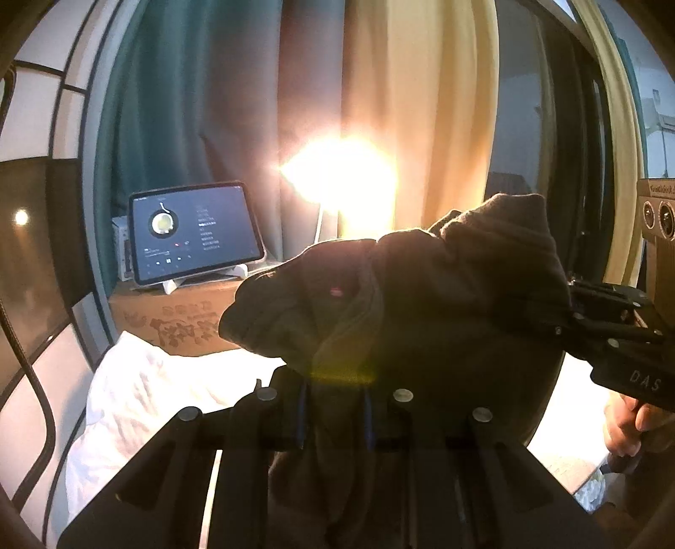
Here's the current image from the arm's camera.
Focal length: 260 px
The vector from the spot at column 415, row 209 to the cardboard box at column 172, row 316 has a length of 530 mm.
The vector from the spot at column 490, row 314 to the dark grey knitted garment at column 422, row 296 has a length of 35 mm.
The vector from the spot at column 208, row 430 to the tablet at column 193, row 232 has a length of 403 mm.
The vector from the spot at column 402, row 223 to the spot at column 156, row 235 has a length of 486 mm.
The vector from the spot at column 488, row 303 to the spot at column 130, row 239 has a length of 461 mm.
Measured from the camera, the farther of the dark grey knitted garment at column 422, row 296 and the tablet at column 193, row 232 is the tablet.
